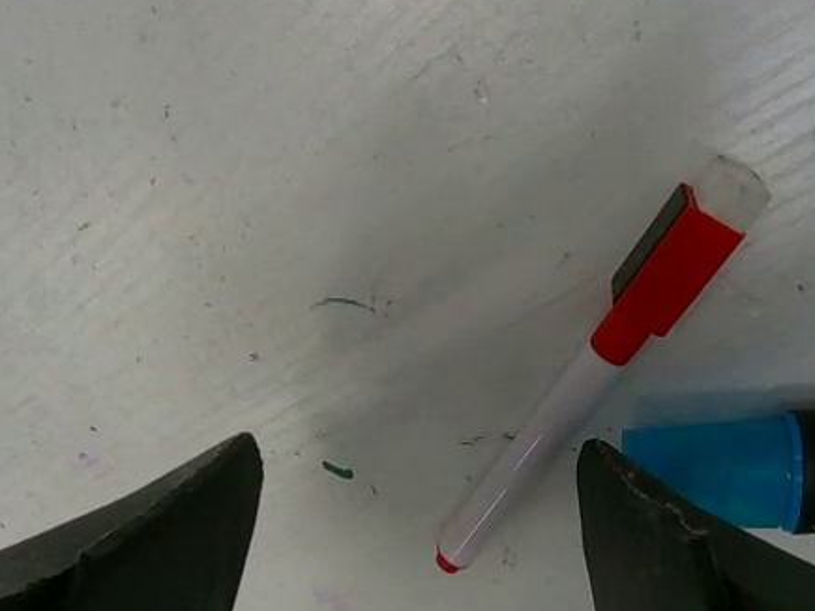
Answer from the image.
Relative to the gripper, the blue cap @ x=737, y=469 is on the right.
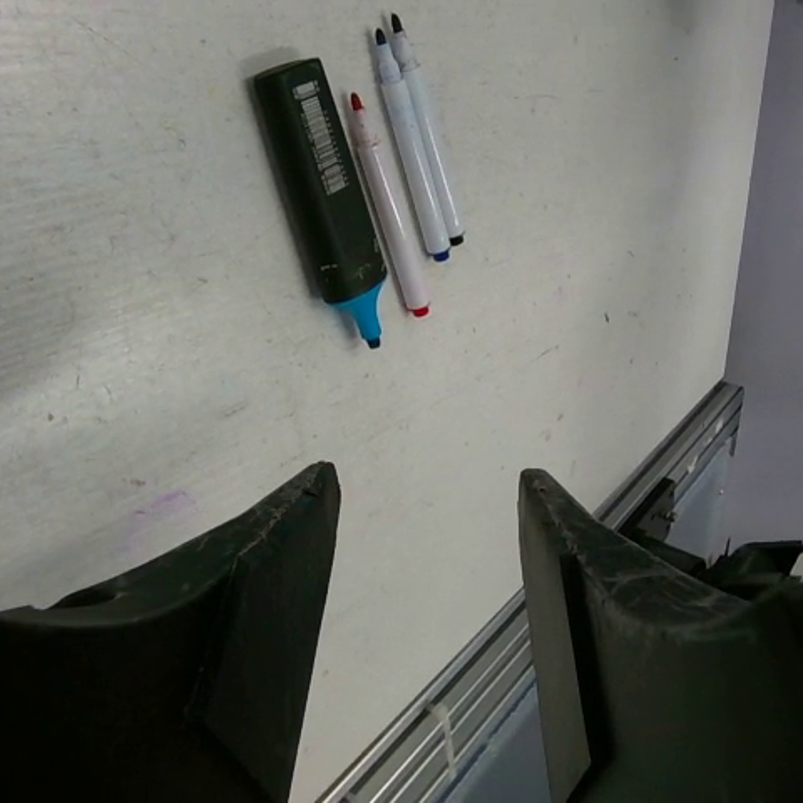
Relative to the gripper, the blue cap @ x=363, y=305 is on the left.
